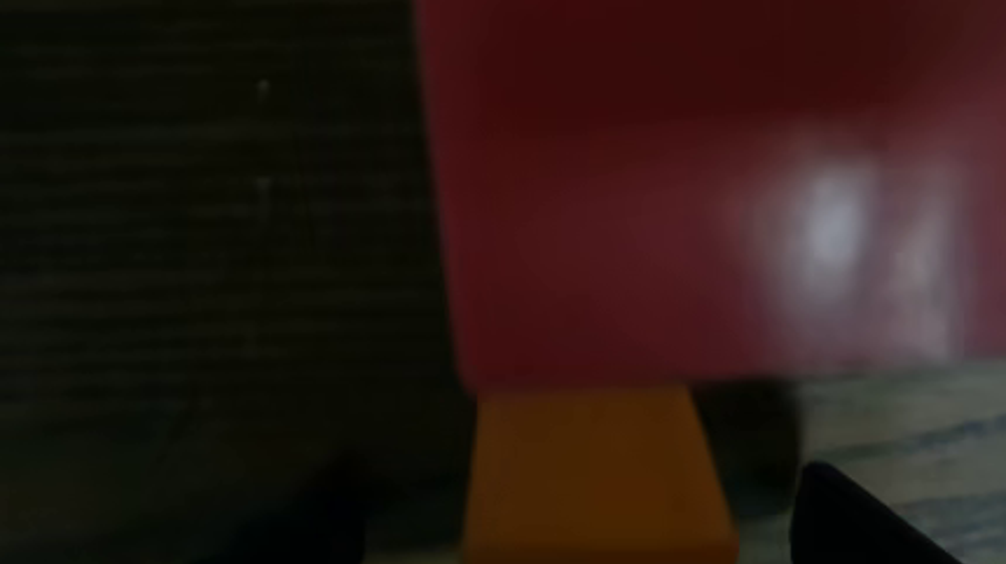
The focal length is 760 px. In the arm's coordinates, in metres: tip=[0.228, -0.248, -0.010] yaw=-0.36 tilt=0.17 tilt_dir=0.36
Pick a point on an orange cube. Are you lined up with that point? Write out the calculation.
Orange cube: pixel (595, 520)
Going straight down, the gripper lands at: (574, 494)
Offset right in the image ≈ 0.001 m
Offset up in the image ≈ 0.017 m, ignoring height (the point only appears below the landing spot because of the viewpoint)
Image right, in the arm's axes = (cos(yaw), sin(yaw)) = (cos(-0.36), sin(-0.36)) = (0.936, -0.352)
Image up, in the arm's axes = (-sin(yaw), cos(yaw)) = (0.352, 0.936)
Move = offset right · image right + offset up · image up = 0.001 · (0.936, -0.352) + 0.017 · (0.352, 0.936) = (0.007, 0.016) m
Goal = tip + move = (0.228, -0.248) + (0.007, 0.016) = (0.235, -0.232) m
Distance to move = √(0.007² + 0.016²) = 0.017 m
Lined up (within 0.02 m)? 0.017 < 0.02, so yes
